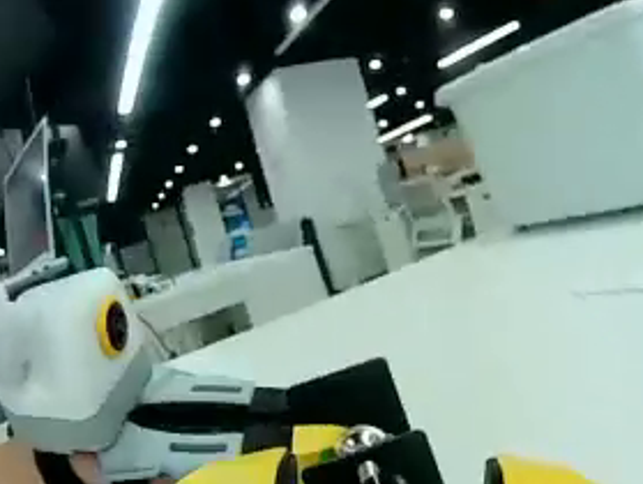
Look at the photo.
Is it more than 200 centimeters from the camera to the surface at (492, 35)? yes
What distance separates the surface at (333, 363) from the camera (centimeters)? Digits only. 41.4
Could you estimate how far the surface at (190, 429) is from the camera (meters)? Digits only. 0.214
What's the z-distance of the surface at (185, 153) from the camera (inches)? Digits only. 209.4
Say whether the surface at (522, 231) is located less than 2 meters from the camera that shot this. yes
